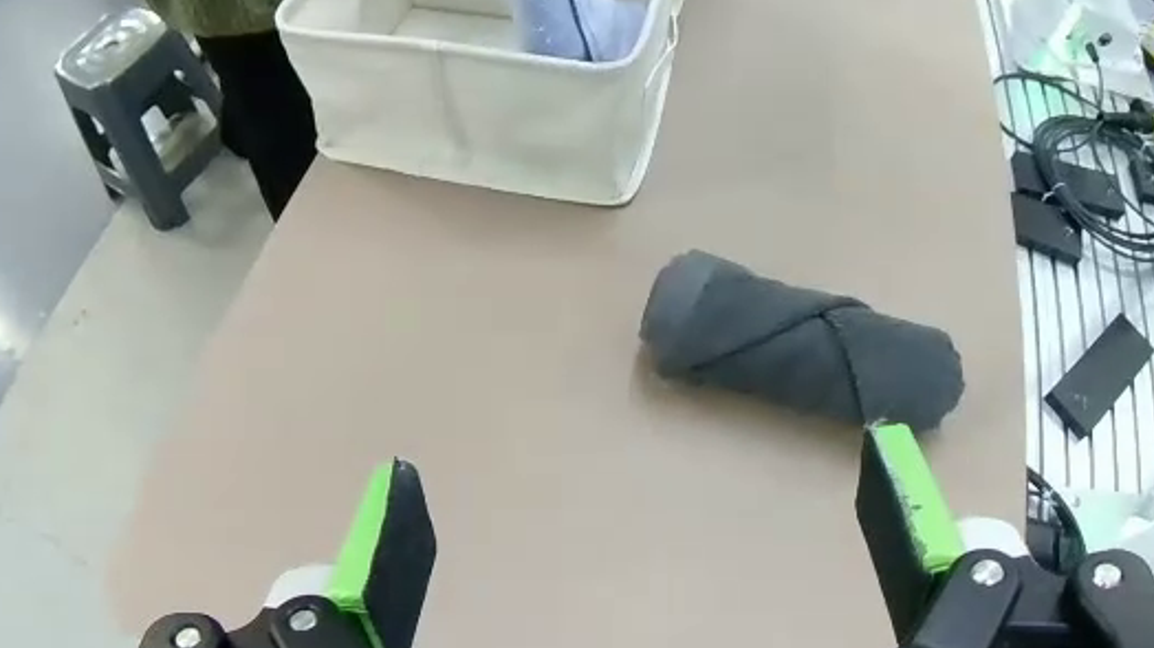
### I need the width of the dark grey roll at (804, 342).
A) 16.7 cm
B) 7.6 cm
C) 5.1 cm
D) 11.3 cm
B) 7.6 cm

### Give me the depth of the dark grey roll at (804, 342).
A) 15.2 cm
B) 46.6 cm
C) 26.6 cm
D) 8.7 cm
B) 46.6 cm

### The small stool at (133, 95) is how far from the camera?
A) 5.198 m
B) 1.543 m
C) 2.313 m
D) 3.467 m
B) 1.543 m

